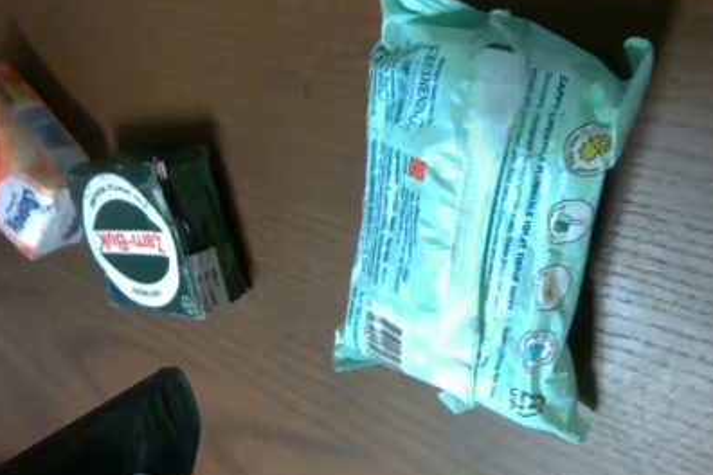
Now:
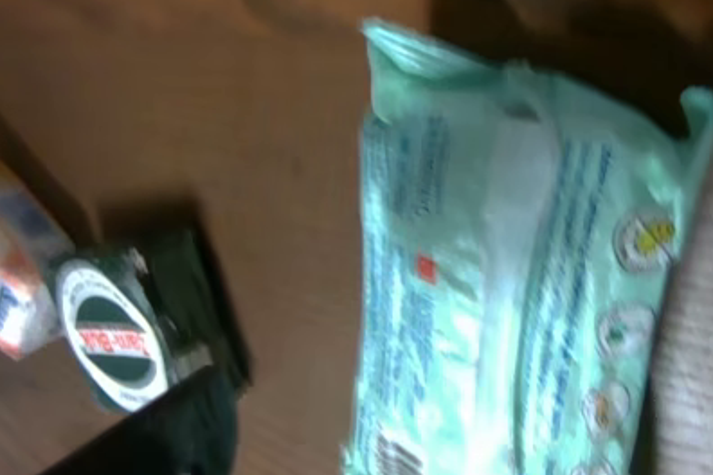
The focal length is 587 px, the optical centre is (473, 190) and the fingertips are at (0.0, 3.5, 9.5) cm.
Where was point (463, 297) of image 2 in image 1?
[445, 191]
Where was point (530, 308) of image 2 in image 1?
[497, 201]
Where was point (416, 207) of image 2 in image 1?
[412, 118]
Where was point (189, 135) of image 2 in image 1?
[209, 62]
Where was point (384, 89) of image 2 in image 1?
[391, 22]
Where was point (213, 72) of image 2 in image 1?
[236, 7]
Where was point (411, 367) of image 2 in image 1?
[398, 251]
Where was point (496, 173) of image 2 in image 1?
[477, 92]
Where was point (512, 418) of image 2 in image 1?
[478, 292]
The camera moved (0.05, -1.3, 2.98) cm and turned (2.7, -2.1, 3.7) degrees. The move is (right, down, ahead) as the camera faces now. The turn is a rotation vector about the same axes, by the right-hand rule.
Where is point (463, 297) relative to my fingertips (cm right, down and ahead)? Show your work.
In image 1: (445, 191)
Lens distortion: small
Corrected for the turn = (445, 191) rotated by (-2.7, 2.1, -3.7) degrees = (468, 220)
Shift in y = 220 − 297 = -77 px
Pixels from centre = 220 − 190 = 30 px
Depth = (focal length × move down − pixels from centre × move ahead) / shift = (587 × (-1.3) − 30 × 2.98) / (-77) = (-763.1 − 89.4) / (-77) = -852.5 / (-77) = 11.1 cm
Right of the camera = (x − centre x) × depth / focal length = (463 − 473) × 11.1 / 587 = -0.2 cm
Down from the camera = (y − centre y) × depth / focal length = (297 − 190) × 11.1 / 587 = 2.0 cm
Offset = (right, down, depth) − fingertips = (-0.2, 2.0, 11.1) − (0.0, 3.5, 9.5) = (-0.2, -1.5, 1.6) cm
If I closed now, would that point be between the fingertips? no
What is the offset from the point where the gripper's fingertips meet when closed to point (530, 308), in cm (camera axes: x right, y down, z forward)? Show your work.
In image 1: (497, 201)
Lens distortion: small
Corrected for the turn = (497, 201) rotated by (-2.7, 2.1, -3.7) degrees = (520, 226)
Shift in y = 226 − 308 = -82 px
Pixels from centre = 226 − 190 = 36 px
Depth = (focal length × move down − pixels from centre × move ahead) / shift = (587 × (-1.3) − 36 × 2.98) / (-82) = (-763.1 − 107.28) / (-82) = -870.38 / (-82) = 10.6 cm
Right of the camera = (x − centre x) × depth / focal length = (530 − 473) × 10.6 / 587 = 1.0 cm
Down from the camera = (y − centre y) × depth / focal length = (308 − 190) × 10.6 / 587 = 2.1 cm
Offset = (right, down, depth) − fingertips = (1.0, 2.1, 10.6) − (0.0, 3.5, 9.5) = (1.0, -1.4, 1.1) cm
If I closed now, would that point be between the fingertips? no
